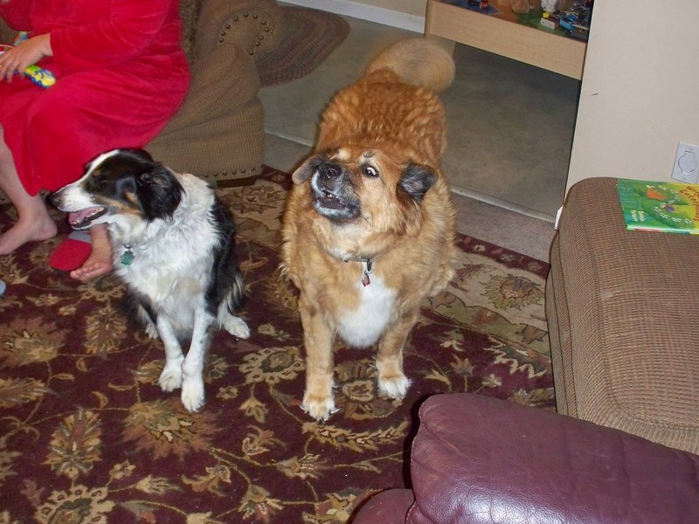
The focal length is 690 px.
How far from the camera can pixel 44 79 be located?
7.95ft

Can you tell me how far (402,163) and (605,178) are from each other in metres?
0.64

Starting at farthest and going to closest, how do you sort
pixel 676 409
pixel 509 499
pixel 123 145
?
pixel 123 145
pixel 676 409
pixel 509 499

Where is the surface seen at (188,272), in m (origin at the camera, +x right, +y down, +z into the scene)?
(-0.46, 0.03, 2.00)

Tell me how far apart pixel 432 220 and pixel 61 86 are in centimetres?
136

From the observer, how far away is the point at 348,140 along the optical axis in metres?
1.96

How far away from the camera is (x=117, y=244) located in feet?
6.55

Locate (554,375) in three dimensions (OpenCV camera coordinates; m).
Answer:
(0.59, 0.33, 1.99)

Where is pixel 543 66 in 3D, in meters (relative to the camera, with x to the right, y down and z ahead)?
(0.87, -0.87, 3.09)

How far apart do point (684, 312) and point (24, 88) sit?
87.7 inches

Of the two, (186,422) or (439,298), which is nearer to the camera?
(186,422)

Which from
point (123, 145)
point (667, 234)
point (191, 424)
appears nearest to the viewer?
point (667, 234)

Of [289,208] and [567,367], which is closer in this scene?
[567,367]

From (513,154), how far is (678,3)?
4.36 ft

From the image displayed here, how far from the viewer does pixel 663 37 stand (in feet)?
7.27

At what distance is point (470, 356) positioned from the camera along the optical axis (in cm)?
226

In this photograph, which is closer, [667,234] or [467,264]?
[667,234]

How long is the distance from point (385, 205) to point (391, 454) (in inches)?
28.4

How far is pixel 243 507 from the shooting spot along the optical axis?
181cm

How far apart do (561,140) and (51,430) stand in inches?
107

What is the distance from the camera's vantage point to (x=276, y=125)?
3.59 meters

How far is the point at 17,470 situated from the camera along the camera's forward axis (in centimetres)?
189

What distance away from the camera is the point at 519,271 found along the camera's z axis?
262 centimetres
